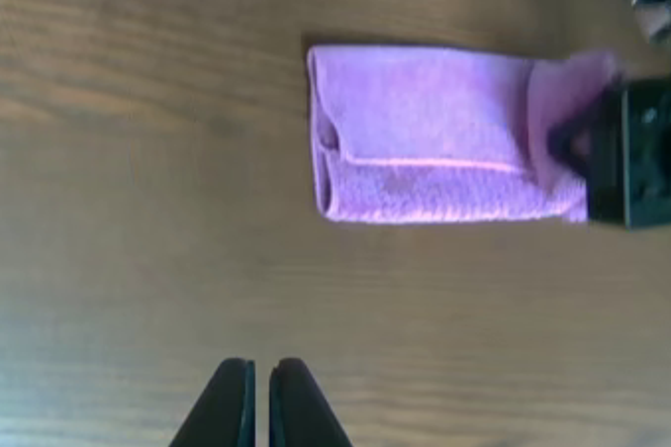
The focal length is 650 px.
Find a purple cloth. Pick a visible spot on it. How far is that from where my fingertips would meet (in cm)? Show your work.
Where the fingertips would meet: at (251, 390), depth ≈ 9.5 cm
Purple cloth: at (432, 115), depth ≈ 41.2 cm
Ahead = object depth - fingertip depth = 41.2 - 9.5 = 31.7 cm
Right of the fingertips ≈ 11.2 cm
Down from the fingertips ≈ -6.4 cm
Distance = √(ahead² + right² + down²) = √(31.7² + 11.2² + (-6.4)²) = 34.2 cm
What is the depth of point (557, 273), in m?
0.432
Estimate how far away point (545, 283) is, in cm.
42.8
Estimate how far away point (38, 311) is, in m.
0.340
